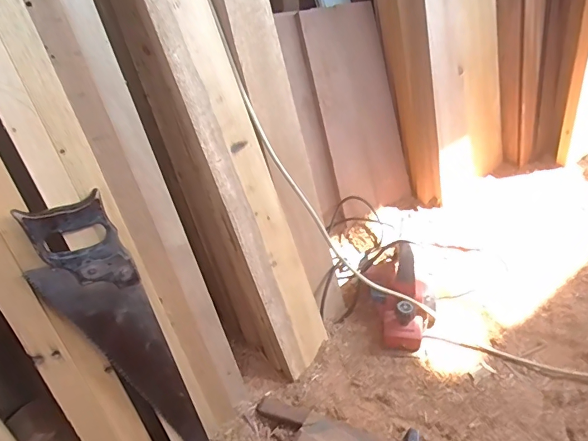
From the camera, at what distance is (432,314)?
92.4 cm

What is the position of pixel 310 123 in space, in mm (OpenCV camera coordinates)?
(45, -261, 1162)

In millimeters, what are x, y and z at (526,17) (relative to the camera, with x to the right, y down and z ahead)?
(692, -603, 1249)

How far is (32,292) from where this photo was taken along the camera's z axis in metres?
0.536

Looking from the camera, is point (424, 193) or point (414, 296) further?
point (424, 193)

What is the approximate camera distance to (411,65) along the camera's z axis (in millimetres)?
1137

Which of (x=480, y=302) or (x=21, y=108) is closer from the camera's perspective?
(x=21, y=108)

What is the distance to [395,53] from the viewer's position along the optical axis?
117.7cm

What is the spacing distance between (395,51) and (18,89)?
964mm

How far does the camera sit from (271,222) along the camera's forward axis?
0.796 m

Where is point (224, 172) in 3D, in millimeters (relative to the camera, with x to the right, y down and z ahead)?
(-115, -80, 725)

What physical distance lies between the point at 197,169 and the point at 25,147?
0.934 feet

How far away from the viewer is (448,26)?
106.5 centimetres

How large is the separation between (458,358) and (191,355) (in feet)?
1.704

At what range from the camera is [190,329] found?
70.3cm

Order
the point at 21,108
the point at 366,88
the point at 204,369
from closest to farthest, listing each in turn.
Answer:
the point at 21,108, the point at 204,369, the point at 366,88

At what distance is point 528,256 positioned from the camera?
1.088 metres

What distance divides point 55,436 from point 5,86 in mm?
536

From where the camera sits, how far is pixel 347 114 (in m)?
1.179

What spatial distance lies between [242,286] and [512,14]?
1.115 meters

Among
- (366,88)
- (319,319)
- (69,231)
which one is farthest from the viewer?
(366,88)

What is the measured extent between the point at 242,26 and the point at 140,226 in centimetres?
40.0

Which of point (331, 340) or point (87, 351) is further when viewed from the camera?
point (331, 340)
